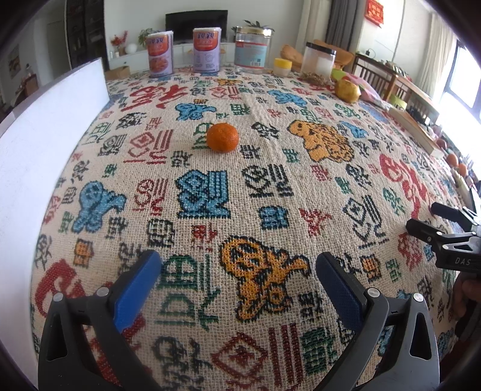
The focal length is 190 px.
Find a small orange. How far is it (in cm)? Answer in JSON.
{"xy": [222, 137], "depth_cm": 16.3}
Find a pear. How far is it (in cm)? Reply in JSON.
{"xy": [347, 90], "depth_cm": 31.9}
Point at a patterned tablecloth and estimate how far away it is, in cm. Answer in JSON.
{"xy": [270, 180], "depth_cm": 15.9}
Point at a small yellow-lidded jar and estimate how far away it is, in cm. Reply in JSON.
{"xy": [282, 67], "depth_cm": 37.0}
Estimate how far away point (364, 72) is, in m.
1.419
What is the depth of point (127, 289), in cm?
6.6
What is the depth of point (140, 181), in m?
0.147
